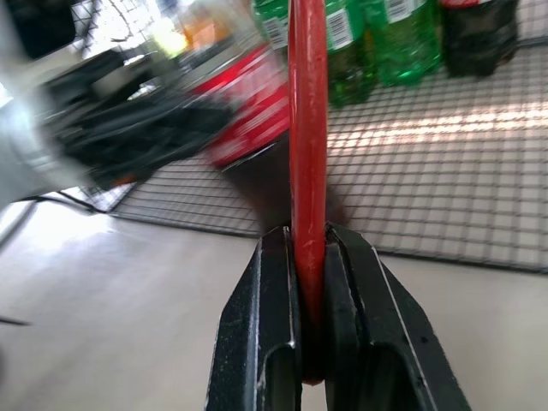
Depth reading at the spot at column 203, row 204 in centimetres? 34.3 cm
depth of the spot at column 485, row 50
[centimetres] 28.4 cm
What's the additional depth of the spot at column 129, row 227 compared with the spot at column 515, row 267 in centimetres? 19.9 cm
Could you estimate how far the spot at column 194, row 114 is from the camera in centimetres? 12.9 cm
